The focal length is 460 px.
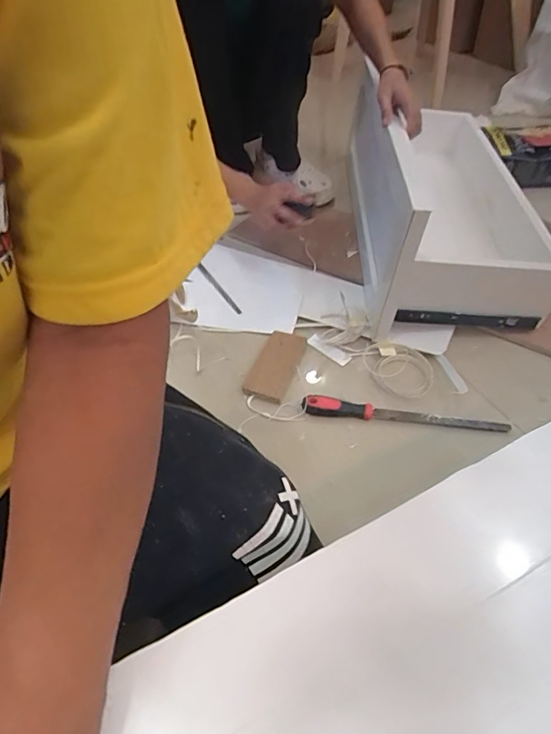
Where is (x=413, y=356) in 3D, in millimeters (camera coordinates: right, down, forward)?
(232, -17, 768)

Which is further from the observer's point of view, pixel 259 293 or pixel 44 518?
pixel 259 293

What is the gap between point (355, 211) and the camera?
1.026 m

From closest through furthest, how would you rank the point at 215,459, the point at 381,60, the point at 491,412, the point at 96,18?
the point at 96,18, the point at 215,459, the point at 491,412, the point at 381,60

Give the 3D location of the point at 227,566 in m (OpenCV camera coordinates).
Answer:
(-0.043, 0.178, 0.409)

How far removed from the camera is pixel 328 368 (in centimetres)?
79.0

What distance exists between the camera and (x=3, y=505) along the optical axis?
1.183ft

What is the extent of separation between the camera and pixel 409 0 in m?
1.930

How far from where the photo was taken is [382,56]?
84.1 cm

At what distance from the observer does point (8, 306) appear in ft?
0.710

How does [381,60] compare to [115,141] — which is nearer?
[115,141]

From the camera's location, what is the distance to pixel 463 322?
786 millimetres

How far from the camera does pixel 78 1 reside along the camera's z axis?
164 mm

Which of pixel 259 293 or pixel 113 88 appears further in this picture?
pixel 259 293

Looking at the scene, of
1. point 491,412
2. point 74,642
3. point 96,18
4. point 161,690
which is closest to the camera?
point 96,18

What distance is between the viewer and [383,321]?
75.4cm

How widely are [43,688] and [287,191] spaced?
2.598 feet

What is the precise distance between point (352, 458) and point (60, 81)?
1.894ft

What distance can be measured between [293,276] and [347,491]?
18.87 inches

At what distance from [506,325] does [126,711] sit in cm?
74.5

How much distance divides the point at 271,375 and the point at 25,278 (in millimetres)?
555

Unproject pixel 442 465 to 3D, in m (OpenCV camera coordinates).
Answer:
(0.227, 0.133, 0.623)

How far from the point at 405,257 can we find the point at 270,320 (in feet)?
0.941
